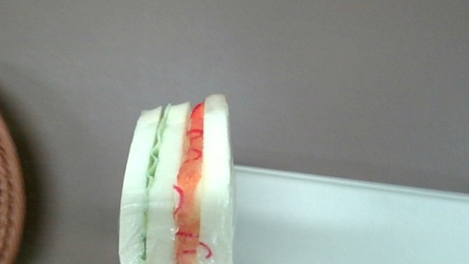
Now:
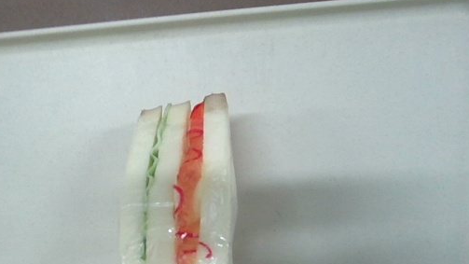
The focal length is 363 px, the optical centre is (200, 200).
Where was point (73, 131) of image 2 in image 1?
[287, 228]
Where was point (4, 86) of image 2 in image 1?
[252, 193]
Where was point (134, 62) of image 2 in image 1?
[336, 197]
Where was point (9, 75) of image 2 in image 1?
[258, 187]
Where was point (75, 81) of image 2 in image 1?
[297, 200]
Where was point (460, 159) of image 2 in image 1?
out of view
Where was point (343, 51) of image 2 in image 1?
[458, 217]
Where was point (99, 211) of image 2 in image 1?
out of view
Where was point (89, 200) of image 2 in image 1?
out of view
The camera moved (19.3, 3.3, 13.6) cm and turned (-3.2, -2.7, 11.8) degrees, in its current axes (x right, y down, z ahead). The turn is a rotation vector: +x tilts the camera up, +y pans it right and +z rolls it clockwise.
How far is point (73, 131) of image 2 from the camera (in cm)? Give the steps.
Match in image 1: (287, 228)
Lens distortion: small
Corrected for the turn = (287, 228) rotated by (3.2, 2.7, -11.8) degrees = (307, 188)
Disparity in x = 307 - 73 = 234 px
Pixels from centre = 307 - 200 = 107 px
Depth = (focal length × move right - pixels from centre × move ahead) / disparity = (363 × 19.3 - 107 × 13.6) / 234 = (7005.9 - 1455.2) / 234 = 5550.7 / 234 = 23.7 cm
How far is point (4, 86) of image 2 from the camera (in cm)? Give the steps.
Match in image 1: (252, 193)
Lens distortion: small
Corrected for the turn = (252, 193) rotated by (3.2, 2.7, -11.8) degrees = (265, 160)
Disparity in x = 265 - 4 = 261 px
Pixels from centre = 265 - 200 = 65 px
Depth = (focal length × move right - pixels from centre × move ahead) / disparity = (363 × 19.3 - 65 × 13.6) / 261 = (7005.9 - 884) / 261 = 6121.9 / 261 = 23.5 cm
